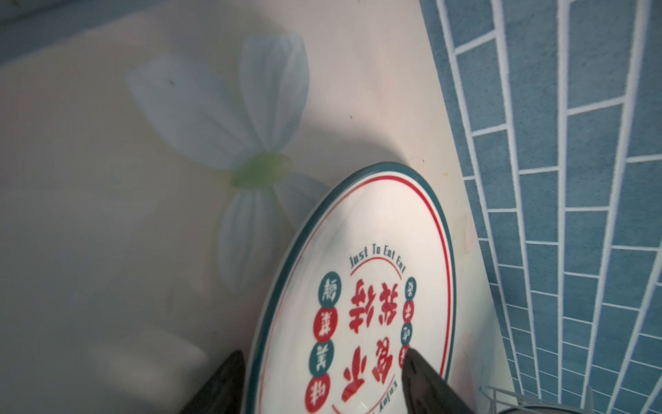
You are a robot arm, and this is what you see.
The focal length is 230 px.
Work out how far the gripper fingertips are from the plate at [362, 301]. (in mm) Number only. 59
